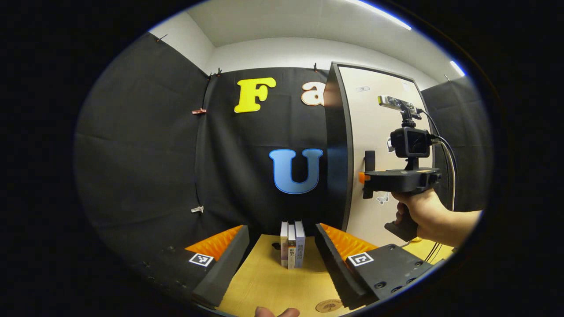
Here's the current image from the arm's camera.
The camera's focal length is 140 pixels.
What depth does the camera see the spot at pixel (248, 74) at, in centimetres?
85.2 centimetres

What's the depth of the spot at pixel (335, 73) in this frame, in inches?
14.5 inches

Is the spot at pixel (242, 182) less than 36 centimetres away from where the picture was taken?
no

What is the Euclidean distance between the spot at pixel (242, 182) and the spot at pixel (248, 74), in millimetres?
889 millimetres

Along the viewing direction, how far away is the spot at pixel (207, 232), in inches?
30.8 inches

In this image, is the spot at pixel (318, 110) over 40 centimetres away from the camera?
yes

